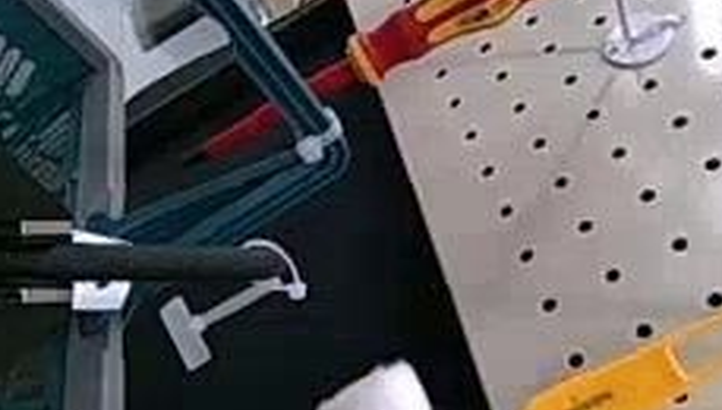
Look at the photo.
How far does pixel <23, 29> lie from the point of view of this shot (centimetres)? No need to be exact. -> 35 cm.
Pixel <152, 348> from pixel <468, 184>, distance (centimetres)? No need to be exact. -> 22 cm.
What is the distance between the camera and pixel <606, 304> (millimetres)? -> 282 mm.
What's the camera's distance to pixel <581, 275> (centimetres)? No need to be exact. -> 30 cm.
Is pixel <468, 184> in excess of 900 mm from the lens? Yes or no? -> No.
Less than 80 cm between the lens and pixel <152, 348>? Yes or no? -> Yes.
